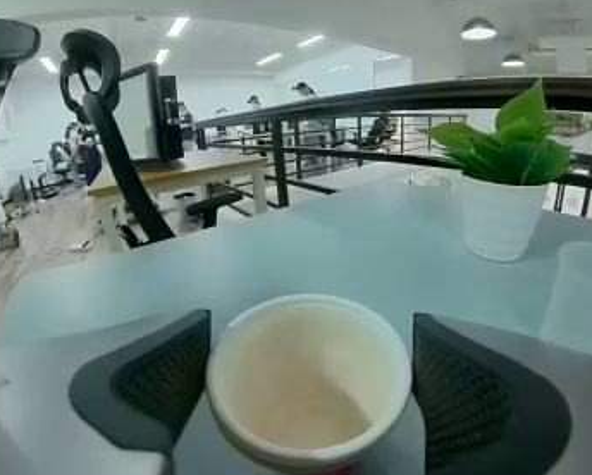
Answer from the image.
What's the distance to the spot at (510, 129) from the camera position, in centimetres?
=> 20.6 centimetres
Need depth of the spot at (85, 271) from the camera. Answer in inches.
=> 13.4 inches
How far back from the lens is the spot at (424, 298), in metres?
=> 0.249 metres
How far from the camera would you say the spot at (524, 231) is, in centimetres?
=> 24.3 centimetres
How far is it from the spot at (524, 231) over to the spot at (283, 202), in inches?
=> 51.8 inches
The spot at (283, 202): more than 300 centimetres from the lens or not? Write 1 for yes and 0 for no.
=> 0
